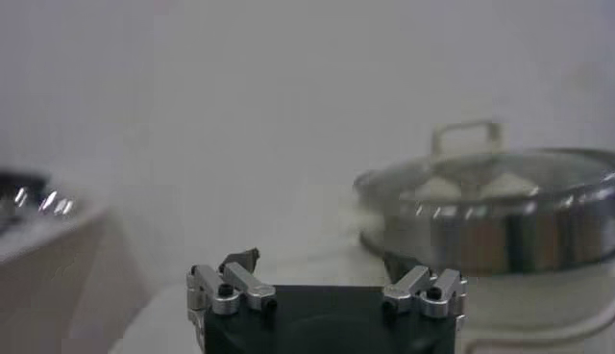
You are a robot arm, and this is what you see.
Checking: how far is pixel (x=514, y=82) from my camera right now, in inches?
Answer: 29
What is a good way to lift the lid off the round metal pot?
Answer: Lift it by the top handle.
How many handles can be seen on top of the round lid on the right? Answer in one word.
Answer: One
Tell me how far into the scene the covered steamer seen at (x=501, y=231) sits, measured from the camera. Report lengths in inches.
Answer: 11
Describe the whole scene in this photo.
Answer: A black gripper with silver metal jaws is at the bottom of the view, in front of a plain pale wall. On the right is a blurry round metal pot or steamer with a see-through lid and pale things visible inside. On the left, part of a pale surface holds something dark and shiny.
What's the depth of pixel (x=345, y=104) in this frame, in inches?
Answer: 28
